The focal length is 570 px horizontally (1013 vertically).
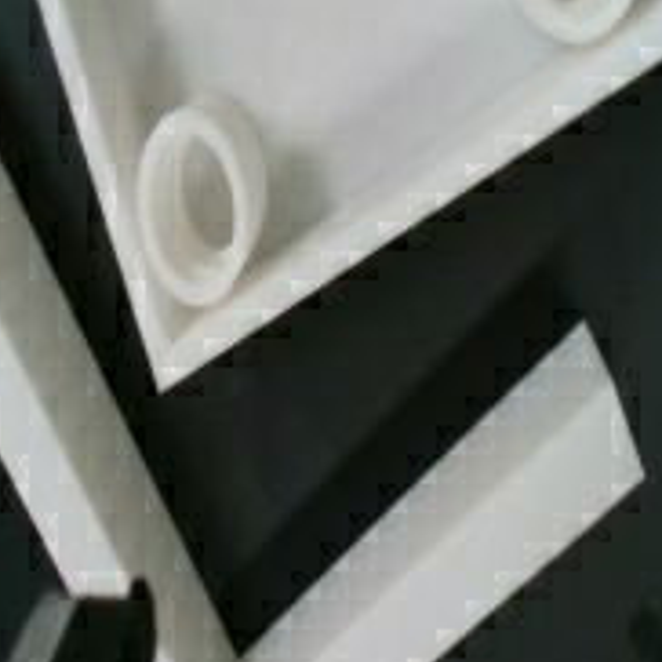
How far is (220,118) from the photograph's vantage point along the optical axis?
17.0 centimetres

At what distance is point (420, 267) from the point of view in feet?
0.629

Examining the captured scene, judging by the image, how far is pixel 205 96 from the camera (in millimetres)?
182

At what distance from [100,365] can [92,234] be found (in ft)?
0.091

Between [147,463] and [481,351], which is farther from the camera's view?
[147,463]

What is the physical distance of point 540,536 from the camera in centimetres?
17.2

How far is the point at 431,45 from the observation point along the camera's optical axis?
17.7 cm

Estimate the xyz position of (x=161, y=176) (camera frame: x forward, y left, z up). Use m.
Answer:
(0.174, 0.050, 0.026)

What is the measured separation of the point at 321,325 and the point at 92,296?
0.271 feet

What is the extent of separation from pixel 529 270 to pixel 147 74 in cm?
13.0

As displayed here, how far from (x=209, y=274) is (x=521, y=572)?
10.9 centimetres

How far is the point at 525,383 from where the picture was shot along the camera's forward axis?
0.630ft

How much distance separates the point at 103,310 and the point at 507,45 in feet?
0.482

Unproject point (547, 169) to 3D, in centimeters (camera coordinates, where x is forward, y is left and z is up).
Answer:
(18.1, -6.9, 2.9)

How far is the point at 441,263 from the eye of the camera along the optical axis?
0.191 meters

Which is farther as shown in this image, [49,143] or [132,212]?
[49,143]

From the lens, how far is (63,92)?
19.7 centimetres

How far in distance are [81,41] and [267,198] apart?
2.34 inches

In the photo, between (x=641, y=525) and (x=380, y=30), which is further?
(x=641, y=525)

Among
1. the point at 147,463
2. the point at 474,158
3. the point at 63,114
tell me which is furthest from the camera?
the point at 147,463

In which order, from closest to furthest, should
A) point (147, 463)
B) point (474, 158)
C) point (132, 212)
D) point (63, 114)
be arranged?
1. point (474, 158)
2. point (132, 212)
3. point (63, 114)
4. point (147, 463)

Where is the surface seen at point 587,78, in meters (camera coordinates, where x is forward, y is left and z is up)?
(0.147, -0.066, 0.037)

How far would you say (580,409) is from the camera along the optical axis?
16.4 cm
